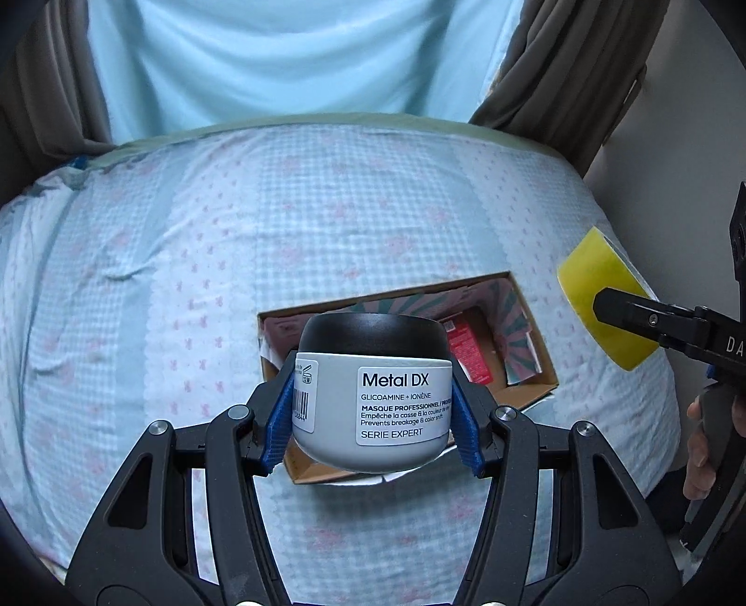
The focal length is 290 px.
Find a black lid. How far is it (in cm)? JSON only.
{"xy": [390, 335], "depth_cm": 8.7}
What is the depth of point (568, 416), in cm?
35.1
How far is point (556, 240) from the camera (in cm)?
52.1
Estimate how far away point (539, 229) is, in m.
0.525
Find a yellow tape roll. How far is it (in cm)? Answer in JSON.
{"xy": [597, 266], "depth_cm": 11.6}
